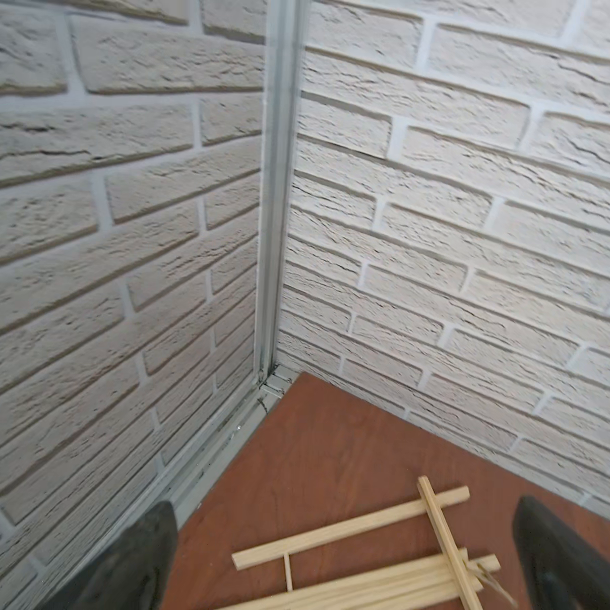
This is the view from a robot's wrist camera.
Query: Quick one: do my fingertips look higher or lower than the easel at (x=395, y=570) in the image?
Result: Higher.
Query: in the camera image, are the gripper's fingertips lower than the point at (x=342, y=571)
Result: No.
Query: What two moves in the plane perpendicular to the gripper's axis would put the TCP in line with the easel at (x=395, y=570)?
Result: 5.9 centimeters to the right, 37.7 centimeters down.
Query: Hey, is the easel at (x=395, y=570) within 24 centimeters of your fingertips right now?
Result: No.
